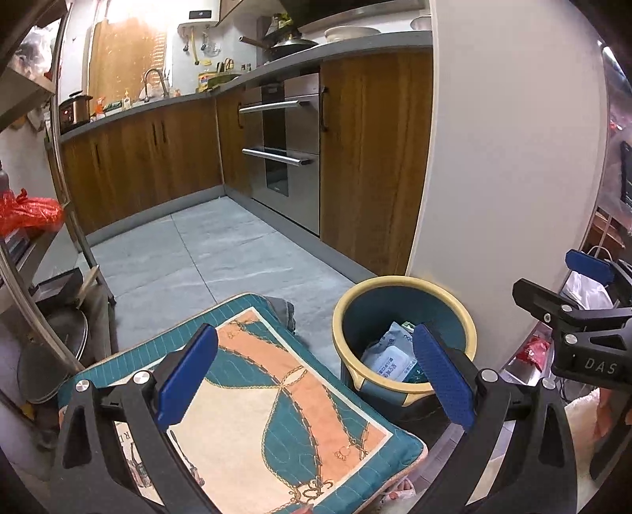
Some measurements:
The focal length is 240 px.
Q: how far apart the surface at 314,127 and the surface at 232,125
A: About 74 centimeters, straight-line.
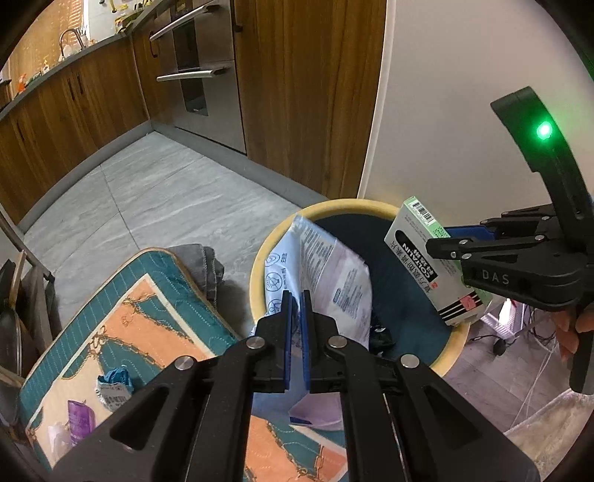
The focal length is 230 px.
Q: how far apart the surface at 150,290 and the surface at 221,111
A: About 61 centimeters, straight-line.
